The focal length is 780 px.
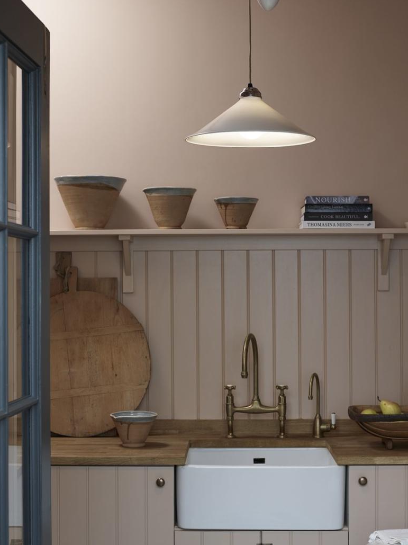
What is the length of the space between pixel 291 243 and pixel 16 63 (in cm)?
192

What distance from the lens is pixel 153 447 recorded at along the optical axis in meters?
2.87

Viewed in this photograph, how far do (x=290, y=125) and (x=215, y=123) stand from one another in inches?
8.0

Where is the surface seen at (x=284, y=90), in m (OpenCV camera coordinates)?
(0.34, -0.75, 3.25)

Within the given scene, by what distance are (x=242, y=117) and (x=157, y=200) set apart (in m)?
1.02

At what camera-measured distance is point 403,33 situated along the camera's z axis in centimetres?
324

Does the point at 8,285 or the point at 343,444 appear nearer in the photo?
the point at 8,285

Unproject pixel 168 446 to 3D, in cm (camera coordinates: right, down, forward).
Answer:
(-13, 65, 290)

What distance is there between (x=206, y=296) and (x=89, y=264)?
0.51 meters

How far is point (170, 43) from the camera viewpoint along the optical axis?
3.26 meters

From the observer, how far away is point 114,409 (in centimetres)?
315

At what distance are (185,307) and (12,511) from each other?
6.06 feet

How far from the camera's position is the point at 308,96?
3.24 m

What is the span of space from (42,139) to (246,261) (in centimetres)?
174

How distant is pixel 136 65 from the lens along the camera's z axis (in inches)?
128

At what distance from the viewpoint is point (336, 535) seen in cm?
268

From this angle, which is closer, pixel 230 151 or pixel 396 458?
pixel 396 458

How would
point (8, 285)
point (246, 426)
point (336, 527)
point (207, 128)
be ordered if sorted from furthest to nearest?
point (246, 426) > point (336, 527) > point (207, 128) > point (8, 285)

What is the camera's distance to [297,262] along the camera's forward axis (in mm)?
3219

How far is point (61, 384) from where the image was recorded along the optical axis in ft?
10.3

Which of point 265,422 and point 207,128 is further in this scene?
point 265,422

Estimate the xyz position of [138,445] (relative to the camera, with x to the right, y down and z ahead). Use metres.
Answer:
(-0.24, 0.64, 2.88)

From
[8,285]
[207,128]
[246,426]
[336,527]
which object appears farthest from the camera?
[246,426]
